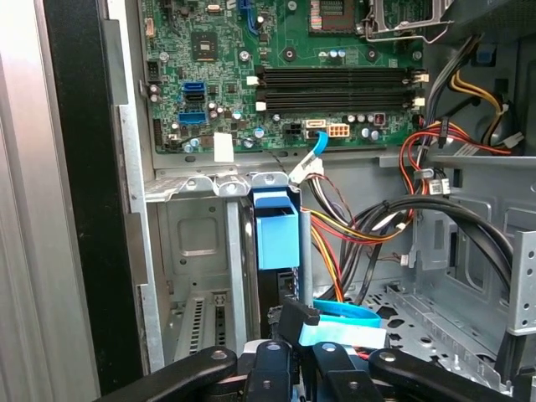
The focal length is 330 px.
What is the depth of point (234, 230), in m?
0.165
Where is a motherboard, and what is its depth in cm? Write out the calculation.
Pixel: (269, 73)
Edges: (146, 76), (422, 76)
Size in the image = 422 − 146 = 276 px
True size ≈ 23.6 cm
Distance = focal length × true size / size in the image = 330 × 23.6 / 276 = 28.2 cm
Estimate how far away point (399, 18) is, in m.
0.292
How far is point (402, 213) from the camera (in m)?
0.307
